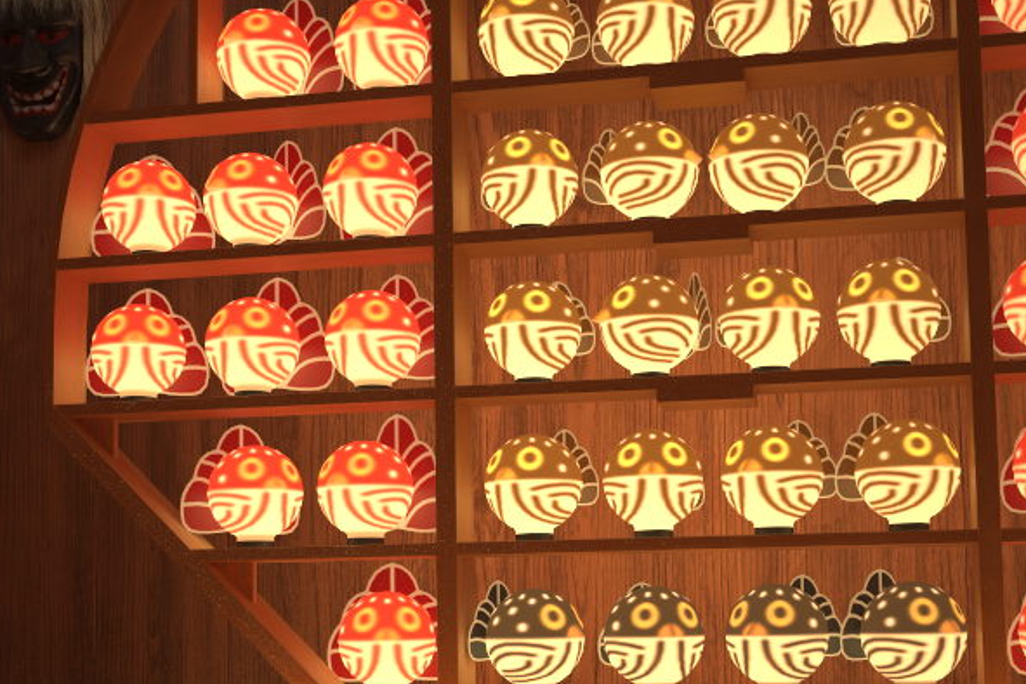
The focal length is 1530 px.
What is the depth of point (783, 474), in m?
2.043
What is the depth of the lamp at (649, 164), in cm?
218.0
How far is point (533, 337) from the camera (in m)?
2.125
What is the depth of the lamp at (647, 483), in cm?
213.7
